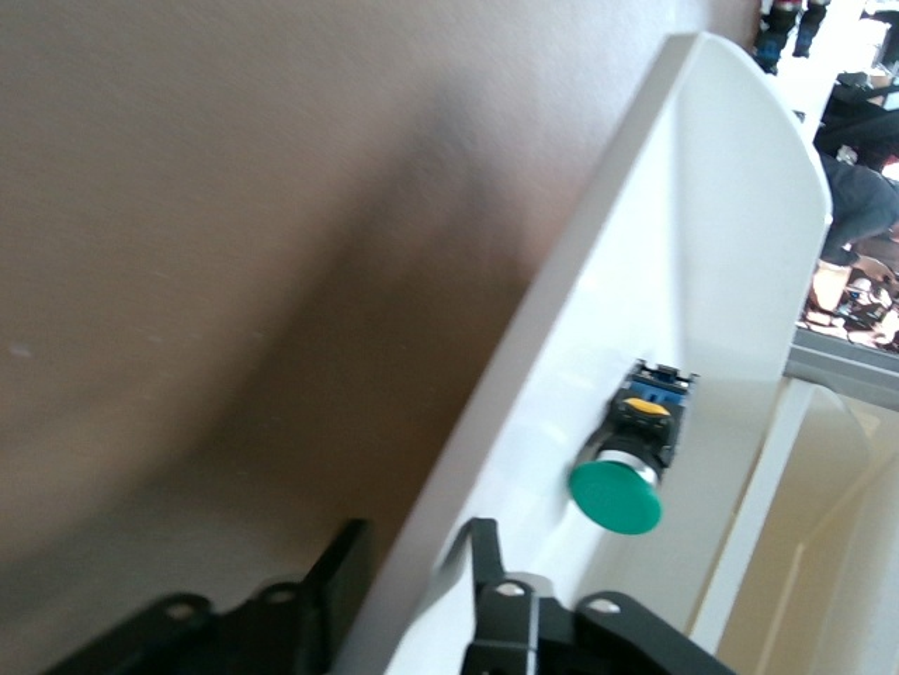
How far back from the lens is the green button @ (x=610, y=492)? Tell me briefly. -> 214 mm or so.
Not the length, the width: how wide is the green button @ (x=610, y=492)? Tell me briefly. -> Somewhere near 37 mm.
